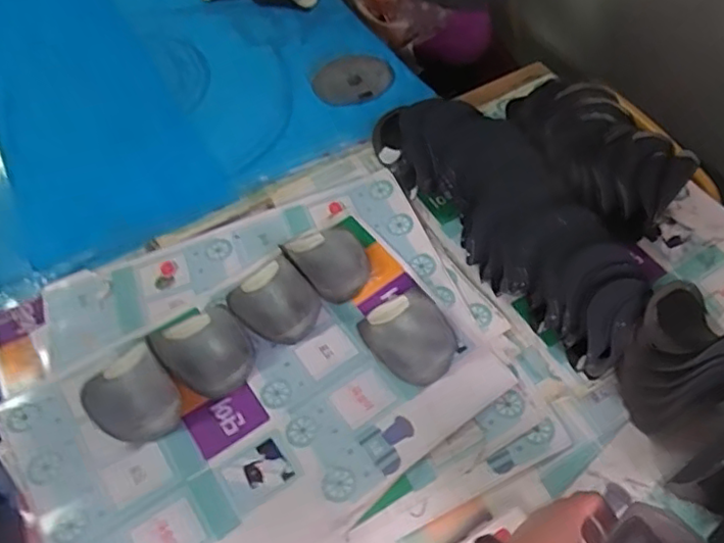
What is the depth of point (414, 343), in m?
0.808
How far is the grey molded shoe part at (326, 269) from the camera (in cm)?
90.1
